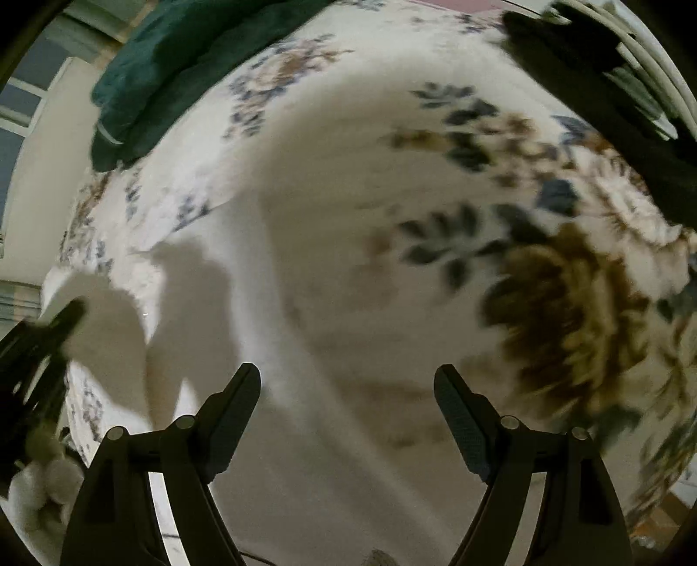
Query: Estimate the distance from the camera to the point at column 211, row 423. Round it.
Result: I'd estimate 7cm.
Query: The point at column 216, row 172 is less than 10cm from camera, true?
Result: No
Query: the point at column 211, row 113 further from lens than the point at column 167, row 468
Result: Yes
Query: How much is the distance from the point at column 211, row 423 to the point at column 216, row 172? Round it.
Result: They're about 34cm apart.
